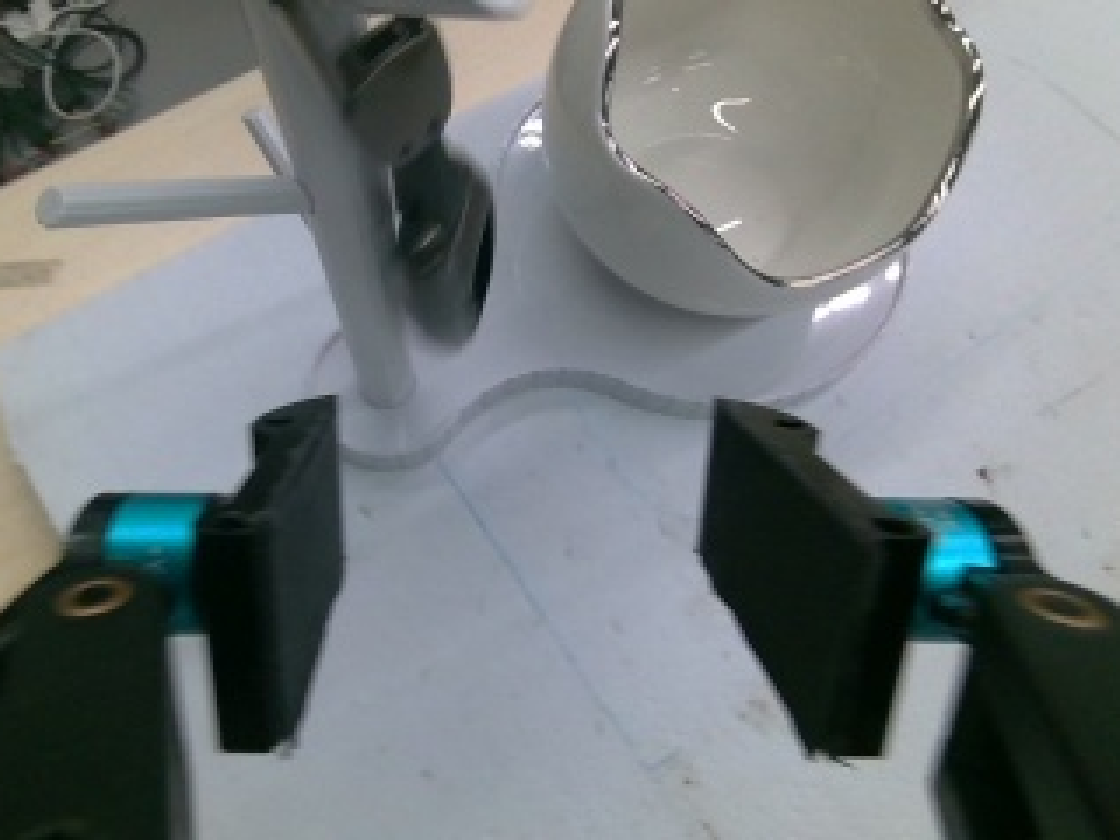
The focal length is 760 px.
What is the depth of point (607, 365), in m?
0.283
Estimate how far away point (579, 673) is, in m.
0.257
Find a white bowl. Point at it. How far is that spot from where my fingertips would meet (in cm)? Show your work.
Where the fingertips would meet: pixel (516, 470), depth: about 11.4 cm
White bowl: pixel (757, 120), depth: about 29.6 cm
Ahead = object depth - fingertip depth = 29.6 - 11.4 = 18.2 cm
Right of the fingertips: about 11.0 cm
Down from the fingertips: about -12.5 cm
Straight-line distance = sqrt(ahead^2 + right^2 + down^2) = sqrt(18.2^2 + 11.0^2 + (-12.5)^2) = 24.7 cm
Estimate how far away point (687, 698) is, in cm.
25.5
